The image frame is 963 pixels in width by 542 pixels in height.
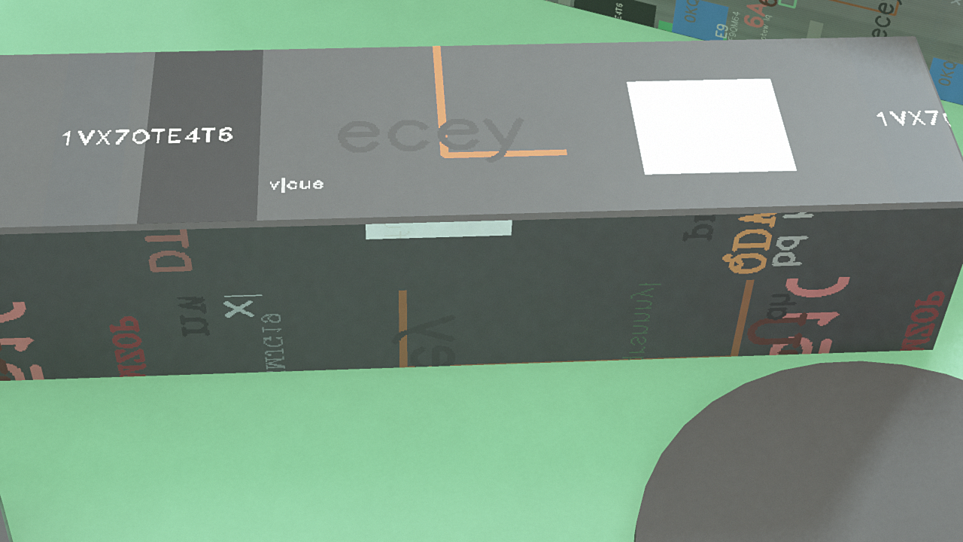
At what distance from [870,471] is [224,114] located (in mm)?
130

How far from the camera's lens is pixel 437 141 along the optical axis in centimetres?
29.0

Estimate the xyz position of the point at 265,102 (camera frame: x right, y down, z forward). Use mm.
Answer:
(-39, -30, 296)

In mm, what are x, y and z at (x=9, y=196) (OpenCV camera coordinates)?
(-80, -12, 277)

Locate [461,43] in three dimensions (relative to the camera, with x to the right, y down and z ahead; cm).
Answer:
(-0.4, -5.1, 37.1)

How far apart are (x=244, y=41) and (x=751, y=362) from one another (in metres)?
0.139

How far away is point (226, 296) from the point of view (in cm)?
28.7

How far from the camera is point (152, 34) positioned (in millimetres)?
370

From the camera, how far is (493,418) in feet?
0.976

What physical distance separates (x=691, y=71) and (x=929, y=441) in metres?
0.080

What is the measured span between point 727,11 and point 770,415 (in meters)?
0.109

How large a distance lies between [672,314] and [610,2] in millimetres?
103

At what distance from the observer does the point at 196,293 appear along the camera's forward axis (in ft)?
0.937

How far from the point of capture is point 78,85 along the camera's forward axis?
29.7cm

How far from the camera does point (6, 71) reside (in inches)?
11.79

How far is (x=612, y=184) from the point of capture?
11.16 inches

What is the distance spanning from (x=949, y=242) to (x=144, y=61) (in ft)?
0.487

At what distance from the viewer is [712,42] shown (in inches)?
12.24
